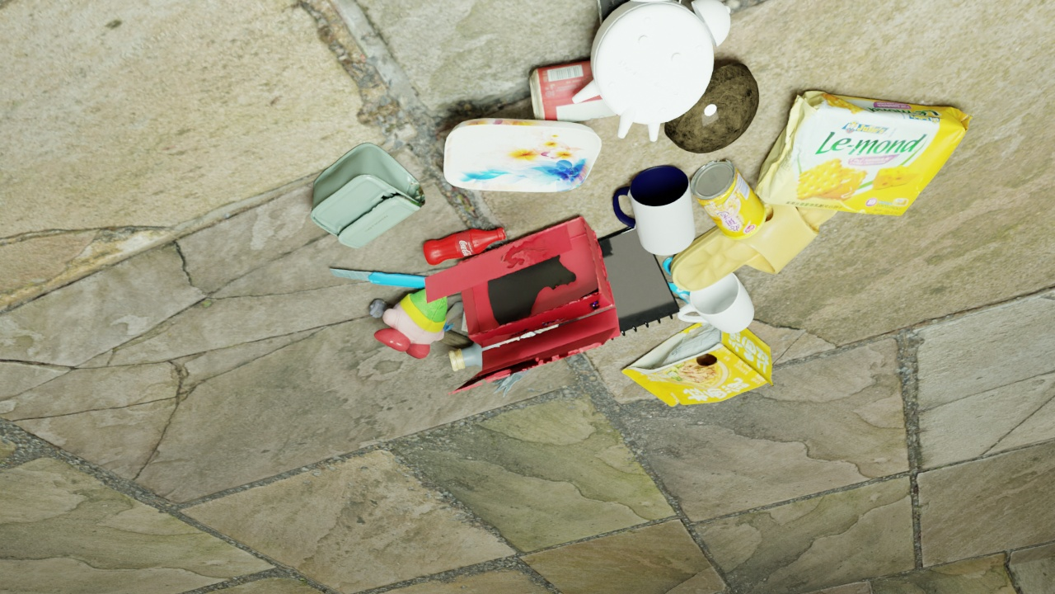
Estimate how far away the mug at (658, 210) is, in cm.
104.5
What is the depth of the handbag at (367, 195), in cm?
99.3
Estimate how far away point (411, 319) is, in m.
1.113
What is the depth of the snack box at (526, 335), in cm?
118.2
